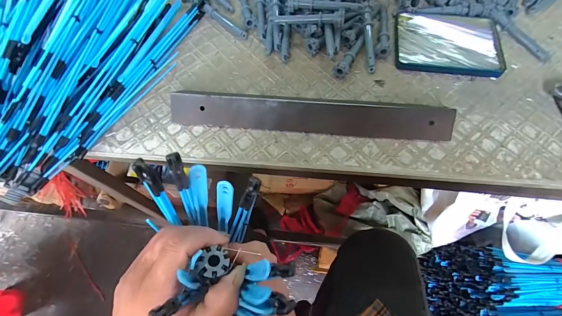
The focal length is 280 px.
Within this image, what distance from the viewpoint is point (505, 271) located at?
0.573m

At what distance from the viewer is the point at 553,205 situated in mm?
551

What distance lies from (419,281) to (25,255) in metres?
1.283

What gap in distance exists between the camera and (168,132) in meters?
0.331

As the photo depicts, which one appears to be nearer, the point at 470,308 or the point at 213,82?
the point at 213,82

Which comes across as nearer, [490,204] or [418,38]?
[418,38]

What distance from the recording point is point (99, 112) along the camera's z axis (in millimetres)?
313

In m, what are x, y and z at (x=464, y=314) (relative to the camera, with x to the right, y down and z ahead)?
(0.430, 0.366, 0.656)

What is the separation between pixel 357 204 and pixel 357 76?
2.211ft

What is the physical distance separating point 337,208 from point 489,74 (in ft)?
2.137

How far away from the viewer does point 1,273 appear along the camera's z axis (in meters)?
0.993

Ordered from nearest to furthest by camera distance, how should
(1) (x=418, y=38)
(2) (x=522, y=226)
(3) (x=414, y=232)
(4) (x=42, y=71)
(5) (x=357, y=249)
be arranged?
(4) (x=42, y=71)
(1) (x=418, y=38)
(5) (x=357, y=249)
(2) (x=522, y=226)
(3) (x=414, y=232)

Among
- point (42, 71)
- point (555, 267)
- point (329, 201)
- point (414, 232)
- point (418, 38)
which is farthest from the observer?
point (329, 201)

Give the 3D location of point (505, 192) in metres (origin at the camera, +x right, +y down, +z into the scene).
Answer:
(0.258, 0.040, 0.323)

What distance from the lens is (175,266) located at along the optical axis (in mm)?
181

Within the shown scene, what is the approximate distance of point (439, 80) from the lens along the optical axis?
1.146ft

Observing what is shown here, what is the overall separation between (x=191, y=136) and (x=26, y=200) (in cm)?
100.8

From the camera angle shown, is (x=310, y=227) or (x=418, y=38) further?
(x=310, y=227)

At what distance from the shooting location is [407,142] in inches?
12.44

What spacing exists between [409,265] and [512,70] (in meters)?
0.317

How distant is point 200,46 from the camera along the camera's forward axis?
1.271 ft

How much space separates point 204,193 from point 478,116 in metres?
0.318

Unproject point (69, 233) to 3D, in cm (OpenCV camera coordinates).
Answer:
(-82.0, 29.4, 108.8)
